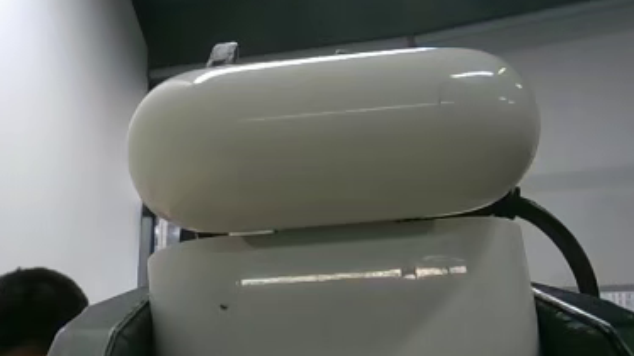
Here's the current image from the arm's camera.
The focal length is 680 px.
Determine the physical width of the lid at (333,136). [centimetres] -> roughly 2.1 centimetres
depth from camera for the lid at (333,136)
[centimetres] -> Somewhere near 8.1 centimetres.
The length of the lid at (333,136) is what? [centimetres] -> It measures roughly 5.1 centimetres.
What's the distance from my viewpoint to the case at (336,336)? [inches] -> Estimated at 3.4 inches.
